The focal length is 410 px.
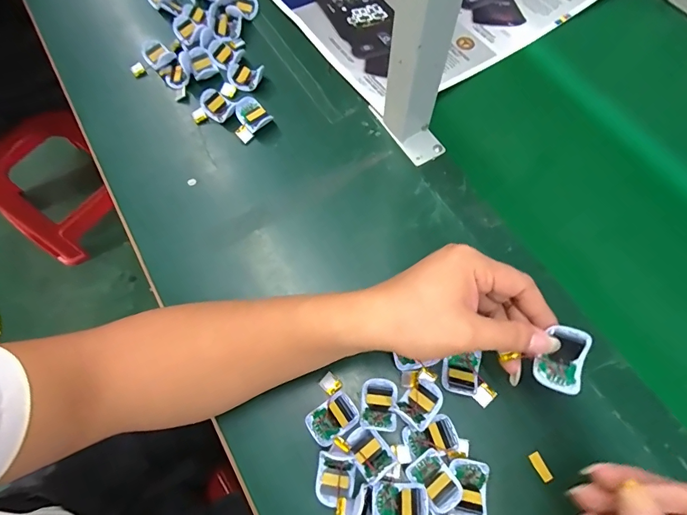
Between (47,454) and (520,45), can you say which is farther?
(520,45)

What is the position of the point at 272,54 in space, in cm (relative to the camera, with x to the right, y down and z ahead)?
(-8.6, -24.4, 49.4)

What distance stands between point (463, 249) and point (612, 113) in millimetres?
415

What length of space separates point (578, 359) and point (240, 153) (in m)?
0.38

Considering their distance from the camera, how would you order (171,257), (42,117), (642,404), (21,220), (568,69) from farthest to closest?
(21,220)
(42,117)
(568,69)
(171,257)
(642,404)

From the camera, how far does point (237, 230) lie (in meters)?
0.43

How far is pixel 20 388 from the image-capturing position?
0.27 metres

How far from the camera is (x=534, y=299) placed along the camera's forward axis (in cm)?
29.0

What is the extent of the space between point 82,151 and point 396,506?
1454 mm

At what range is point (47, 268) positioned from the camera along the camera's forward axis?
125.0 cm

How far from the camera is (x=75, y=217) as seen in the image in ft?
3.79

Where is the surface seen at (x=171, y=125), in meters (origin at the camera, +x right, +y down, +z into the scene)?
(-0.202, -0.155, 0.481)

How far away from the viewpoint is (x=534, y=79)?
522mm

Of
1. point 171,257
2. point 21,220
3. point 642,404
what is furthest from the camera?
point 21,220

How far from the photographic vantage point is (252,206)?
437mm

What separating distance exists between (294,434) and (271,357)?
12.3 centimetres

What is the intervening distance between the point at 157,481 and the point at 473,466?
358mm

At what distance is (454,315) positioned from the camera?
270mm

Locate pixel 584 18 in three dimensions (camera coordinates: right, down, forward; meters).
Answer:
(0.311, -0.309, 0.538)

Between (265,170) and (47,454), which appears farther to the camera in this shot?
(265,170)

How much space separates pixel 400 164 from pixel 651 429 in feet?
1.07

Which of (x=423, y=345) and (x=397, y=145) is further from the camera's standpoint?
(x=397, y=145)

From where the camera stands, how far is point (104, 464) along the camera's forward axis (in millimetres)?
465
